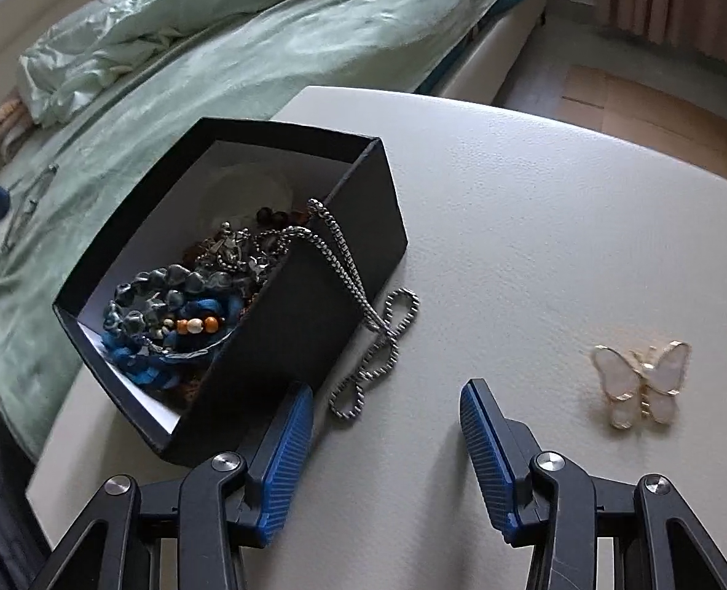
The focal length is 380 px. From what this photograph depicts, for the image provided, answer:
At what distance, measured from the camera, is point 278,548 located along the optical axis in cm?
11.2

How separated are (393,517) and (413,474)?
0.017m

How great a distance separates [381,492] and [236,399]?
0.191ft

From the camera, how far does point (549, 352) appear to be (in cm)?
12.4

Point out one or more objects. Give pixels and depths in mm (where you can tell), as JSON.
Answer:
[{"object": "white table", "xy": [593, 240], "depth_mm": 139}, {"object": "silver chain", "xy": [388, 336]}, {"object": "black open box", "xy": [372, 215], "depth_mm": 129}, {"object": "white butterfly brooch", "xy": [641, 375], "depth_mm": 103}]

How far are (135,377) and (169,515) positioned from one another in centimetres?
7.1

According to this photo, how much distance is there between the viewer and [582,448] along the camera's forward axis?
4.09 inches

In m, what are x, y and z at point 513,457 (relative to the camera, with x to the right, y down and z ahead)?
(0.034, 0.037, 0.075)

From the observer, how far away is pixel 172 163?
156mm

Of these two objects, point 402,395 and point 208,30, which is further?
point 208,30

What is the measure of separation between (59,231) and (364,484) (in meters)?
0.363

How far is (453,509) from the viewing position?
0.107 m

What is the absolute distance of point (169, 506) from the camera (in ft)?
0.212

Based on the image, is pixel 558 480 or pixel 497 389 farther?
pixel 497 389

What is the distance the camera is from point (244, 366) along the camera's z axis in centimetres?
9.9

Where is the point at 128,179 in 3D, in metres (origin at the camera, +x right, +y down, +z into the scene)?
(-0.205, -0.099, 0.272)

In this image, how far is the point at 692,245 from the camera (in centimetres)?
12.2

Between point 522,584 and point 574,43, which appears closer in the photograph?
point 522,584
